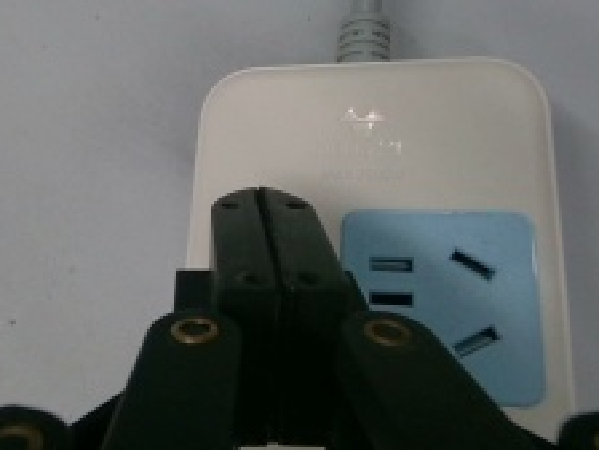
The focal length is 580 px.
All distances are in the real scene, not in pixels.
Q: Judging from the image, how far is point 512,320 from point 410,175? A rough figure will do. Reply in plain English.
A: I'd say 3 centimetres.
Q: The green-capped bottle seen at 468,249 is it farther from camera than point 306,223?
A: I can't see the green-capped bottle here.
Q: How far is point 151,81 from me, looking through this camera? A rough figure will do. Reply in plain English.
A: About 16 centimetres.
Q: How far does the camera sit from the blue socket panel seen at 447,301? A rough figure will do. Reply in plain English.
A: Close to 11 centimetres.
